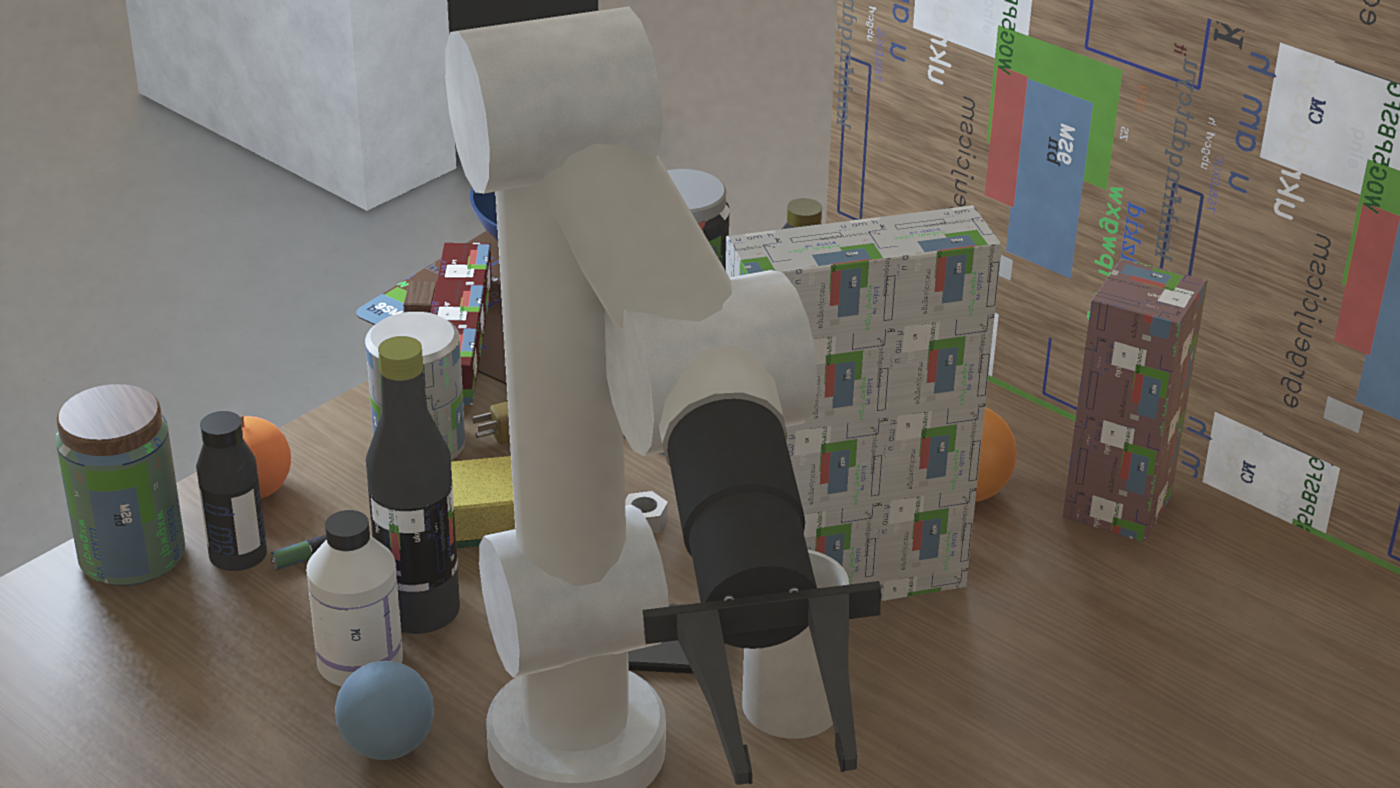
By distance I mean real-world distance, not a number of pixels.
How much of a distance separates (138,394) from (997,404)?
70.9cm

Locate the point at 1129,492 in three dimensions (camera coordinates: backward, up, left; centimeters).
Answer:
(-171.1, -7.6, -33.1)

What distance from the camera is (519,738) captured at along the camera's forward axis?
148.8 centimetres

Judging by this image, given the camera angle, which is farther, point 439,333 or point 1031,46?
point 1031,46

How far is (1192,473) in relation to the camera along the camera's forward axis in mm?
2169

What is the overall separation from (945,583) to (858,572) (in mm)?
75

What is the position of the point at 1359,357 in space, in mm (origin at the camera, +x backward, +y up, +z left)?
(-1979, 33, -588)

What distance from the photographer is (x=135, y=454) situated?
1606 mm

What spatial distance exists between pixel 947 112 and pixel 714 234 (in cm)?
36.0

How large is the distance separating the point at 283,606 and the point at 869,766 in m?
0.456

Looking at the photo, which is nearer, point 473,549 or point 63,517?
point 473,549

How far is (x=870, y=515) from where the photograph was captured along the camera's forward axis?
1615mm

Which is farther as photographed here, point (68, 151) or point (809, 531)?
point (68, 151)

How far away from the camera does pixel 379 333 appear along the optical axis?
1758 millimetres

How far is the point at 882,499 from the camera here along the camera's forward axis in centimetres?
160.9

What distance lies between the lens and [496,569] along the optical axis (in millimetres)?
1415

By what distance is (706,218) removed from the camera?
1.938m
